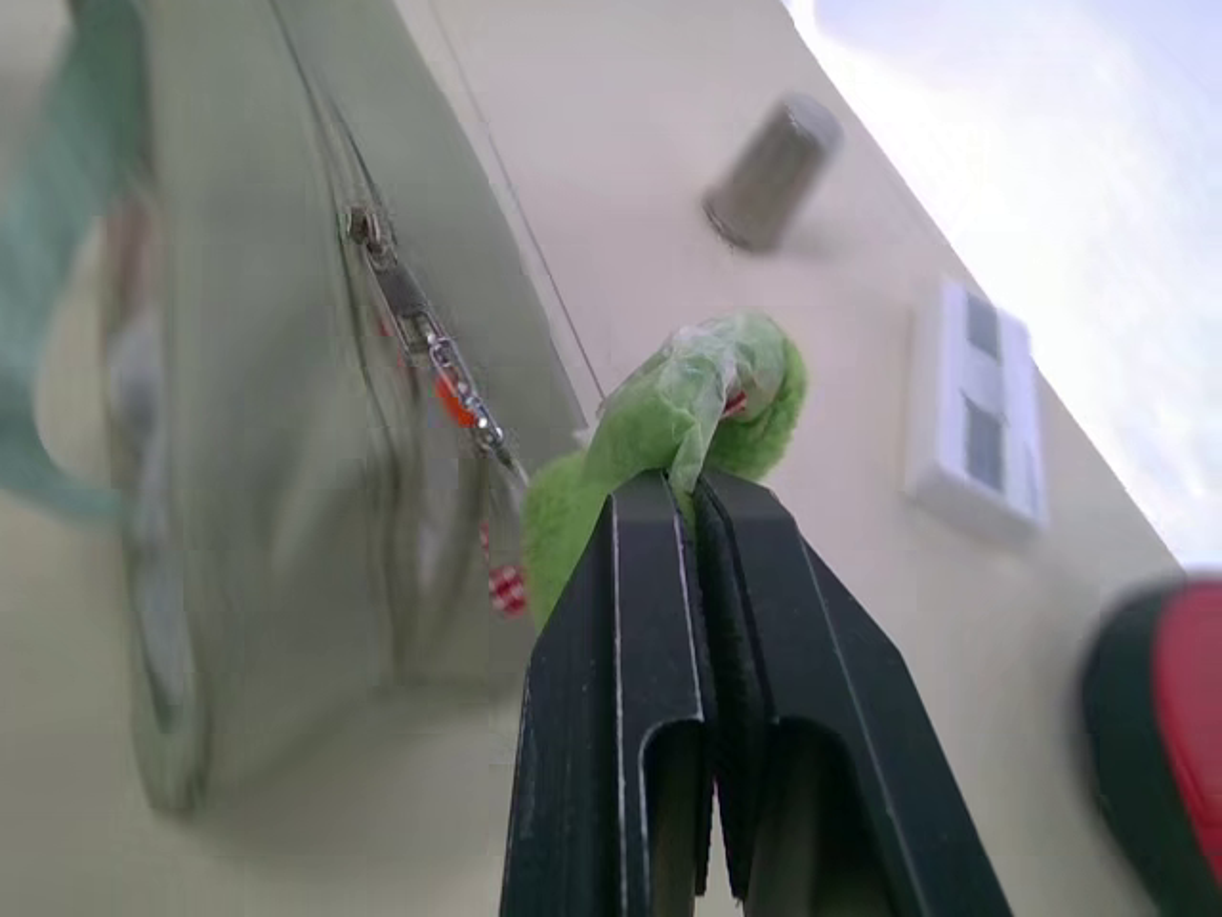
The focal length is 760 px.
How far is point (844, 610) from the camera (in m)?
0.068
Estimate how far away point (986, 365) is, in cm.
47.4
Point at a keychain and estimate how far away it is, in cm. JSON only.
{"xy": [678, 409], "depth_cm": 9.4}
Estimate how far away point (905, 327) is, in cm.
49.5
